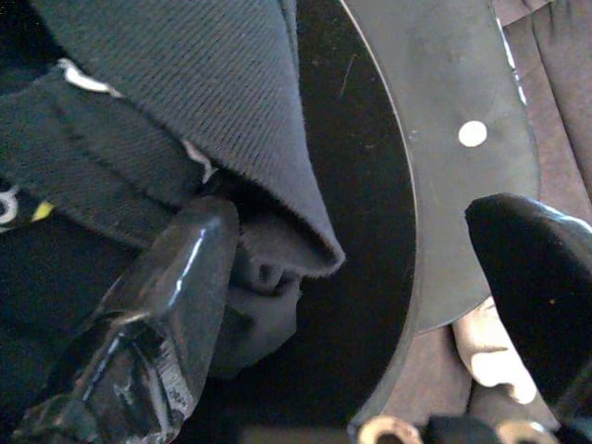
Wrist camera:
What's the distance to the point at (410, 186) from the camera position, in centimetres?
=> I'd estimate 25.6 cm.
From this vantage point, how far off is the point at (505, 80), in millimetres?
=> Roughly 293 mm from the viewpoint.
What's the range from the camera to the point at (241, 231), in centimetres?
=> 11.0 cm from the camera.
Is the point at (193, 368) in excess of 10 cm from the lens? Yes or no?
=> No
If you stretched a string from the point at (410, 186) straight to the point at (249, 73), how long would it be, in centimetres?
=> About 19.0 cm.
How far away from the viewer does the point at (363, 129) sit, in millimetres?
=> That's 263 mm.
